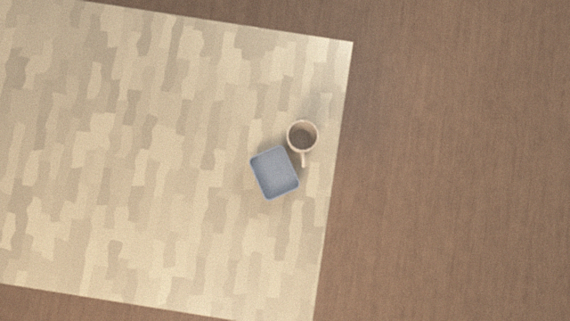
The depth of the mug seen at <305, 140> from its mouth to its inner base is 0.08 metres.
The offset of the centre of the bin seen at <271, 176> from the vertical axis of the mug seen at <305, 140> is 0.11 metres.
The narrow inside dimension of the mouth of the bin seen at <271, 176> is 0.09 metres.
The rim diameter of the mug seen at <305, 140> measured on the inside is 0.07 metres.
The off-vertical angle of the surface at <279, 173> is 90°.
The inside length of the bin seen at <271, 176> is 0.11 metres.
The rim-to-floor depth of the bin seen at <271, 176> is 0.03 metres.
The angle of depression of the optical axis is 85°.
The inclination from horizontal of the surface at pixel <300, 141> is 0°.
